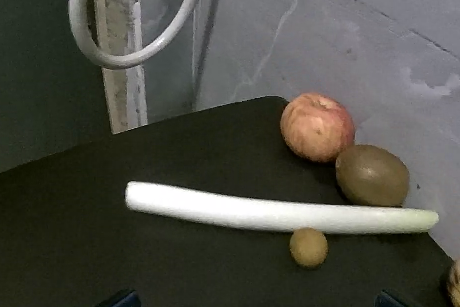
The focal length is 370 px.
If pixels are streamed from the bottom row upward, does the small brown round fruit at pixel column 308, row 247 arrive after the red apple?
no

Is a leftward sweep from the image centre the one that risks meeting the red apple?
no

